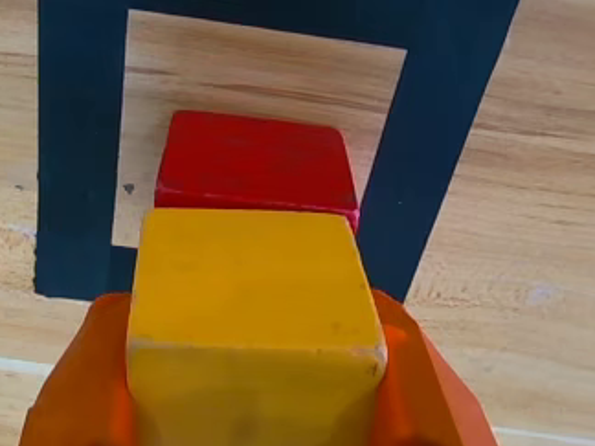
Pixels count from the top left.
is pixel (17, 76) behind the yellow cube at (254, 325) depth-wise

Yes

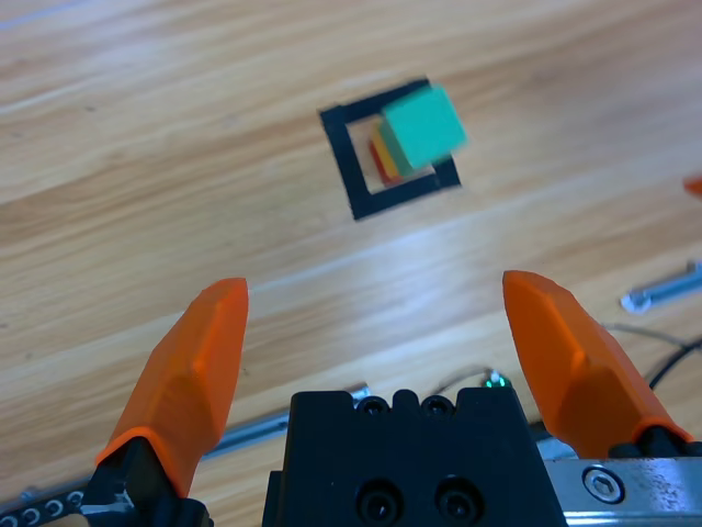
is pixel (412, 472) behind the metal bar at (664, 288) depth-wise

No

